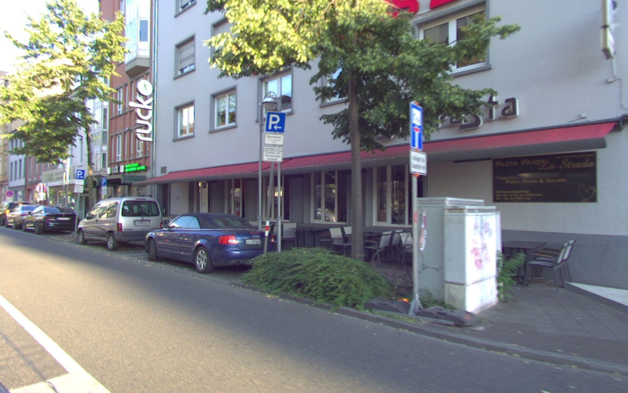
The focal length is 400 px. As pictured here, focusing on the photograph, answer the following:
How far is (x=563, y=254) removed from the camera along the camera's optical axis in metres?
7.22

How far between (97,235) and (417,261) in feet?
35.8

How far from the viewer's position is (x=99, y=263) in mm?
10684

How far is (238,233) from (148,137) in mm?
15529

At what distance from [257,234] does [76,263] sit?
522 cm

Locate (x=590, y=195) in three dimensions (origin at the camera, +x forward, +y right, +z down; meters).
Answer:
(7.90, 5.45, -0.02)

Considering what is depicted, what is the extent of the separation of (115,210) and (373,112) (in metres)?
9.32

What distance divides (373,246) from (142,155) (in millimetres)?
16018

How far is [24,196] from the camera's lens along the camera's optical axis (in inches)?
1666

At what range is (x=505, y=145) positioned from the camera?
7145mm

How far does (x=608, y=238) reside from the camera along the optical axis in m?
7.67

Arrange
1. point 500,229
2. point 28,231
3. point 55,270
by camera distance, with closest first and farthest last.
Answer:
1. point 500,229
2. point 55,270
3. point 28,231

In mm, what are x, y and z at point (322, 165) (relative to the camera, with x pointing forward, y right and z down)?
(10227, 209, -771)

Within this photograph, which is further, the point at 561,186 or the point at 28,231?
the point at 28,231

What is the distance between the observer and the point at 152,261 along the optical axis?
35.6 ft

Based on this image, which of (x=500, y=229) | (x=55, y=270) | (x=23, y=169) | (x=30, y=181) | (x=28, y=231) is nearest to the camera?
(x=500, y=229)

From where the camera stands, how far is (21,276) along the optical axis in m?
8.36

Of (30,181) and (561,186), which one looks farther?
(30,181)

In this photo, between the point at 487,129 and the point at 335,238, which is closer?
the point at 487,129

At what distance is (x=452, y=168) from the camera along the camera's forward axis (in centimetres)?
986

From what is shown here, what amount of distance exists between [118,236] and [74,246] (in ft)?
10.7

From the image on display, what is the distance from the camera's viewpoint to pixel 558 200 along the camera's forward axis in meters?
8.31

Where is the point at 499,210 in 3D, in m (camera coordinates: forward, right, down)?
(6.39, 2.96, 0.23)
